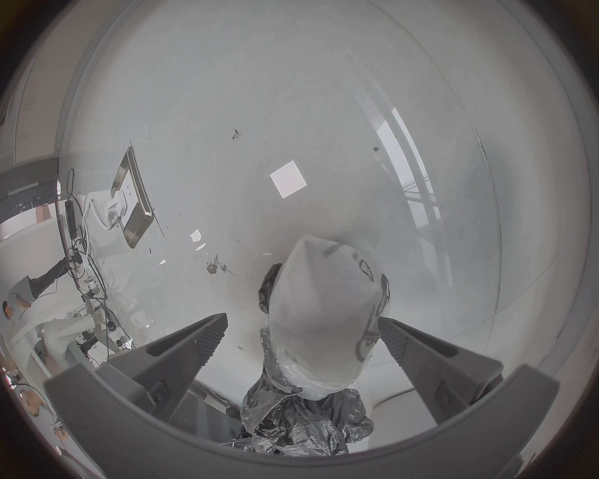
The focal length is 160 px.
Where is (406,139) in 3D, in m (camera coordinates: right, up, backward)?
(0.079, 0.072, -0.092)

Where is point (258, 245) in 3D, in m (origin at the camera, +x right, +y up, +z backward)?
(-0.035, -0.005, -0.138)

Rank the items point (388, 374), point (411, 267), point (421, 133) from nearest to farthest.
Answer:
point (421, 133) → point (411, 267) → point (388, 374)

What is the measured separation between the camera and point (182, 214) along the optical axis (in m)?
0.147

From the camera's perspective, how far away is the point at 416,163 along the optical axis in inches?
3.76

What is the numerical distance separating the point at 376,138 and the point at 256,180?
0.096 m

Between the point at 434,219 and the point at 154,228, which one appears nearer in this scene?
the point at 434,219

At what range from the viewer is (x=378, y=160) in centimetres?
10.1

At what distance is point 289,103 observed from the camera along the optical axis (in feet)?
0.331

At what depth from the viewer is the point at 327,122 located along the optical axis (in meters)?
0.101

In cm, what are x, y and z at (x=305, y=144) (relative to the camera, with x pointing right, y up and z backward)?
(0.5, 6.9, -10.8)

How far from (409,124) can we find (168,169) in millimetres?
228

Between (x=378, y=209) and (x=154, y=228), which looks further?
(x=154, y=228)

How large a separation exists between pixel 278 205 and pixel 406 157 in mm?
104

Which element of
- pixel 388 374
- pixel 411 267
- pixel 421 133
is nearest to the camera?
pixel 421 133

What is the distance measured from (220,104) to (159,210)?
13.6cm

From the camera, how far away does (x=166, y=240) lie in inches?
6.36

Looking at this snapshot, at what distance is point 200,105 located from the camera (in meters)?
0.112

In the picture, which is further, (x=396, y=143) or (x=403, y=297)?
(x=403, y=297)

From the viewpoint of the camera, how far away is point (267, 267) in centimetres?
14.1

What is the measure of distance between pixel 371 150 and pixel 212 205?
14.0 centimetres

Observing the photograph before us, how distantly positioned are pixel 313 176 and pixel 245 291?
0.411ft

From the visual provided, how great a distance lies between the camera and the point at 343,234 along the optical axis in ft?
0.396
